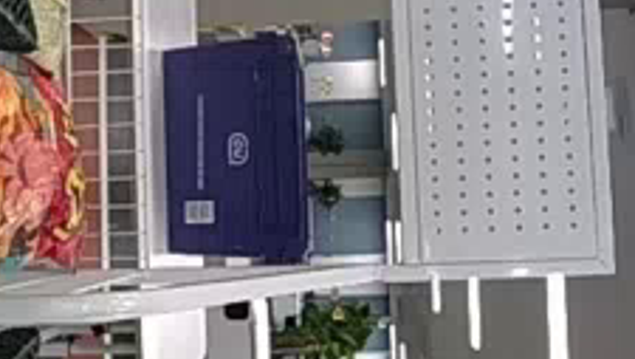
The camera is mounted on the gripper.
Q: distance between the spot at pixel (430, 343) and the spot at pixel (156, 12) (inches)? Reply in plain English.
The direct distance between the spot at pixel (430, 343) and the spot at pixel (156, 12) works out to 293.2 inches.
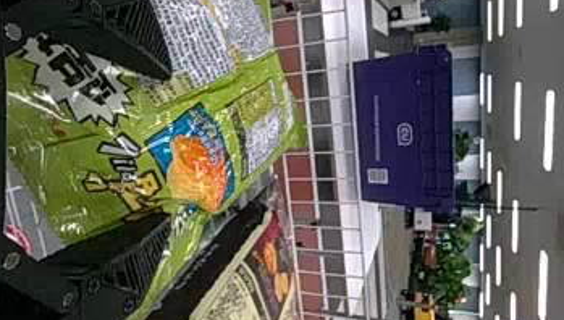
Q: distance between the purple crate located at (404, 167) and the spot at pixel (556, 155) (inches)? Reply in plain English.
The direct distance between the purple crate located at (404, 167) and the spot at pixel (556, 155) works out to 208.9 inches.
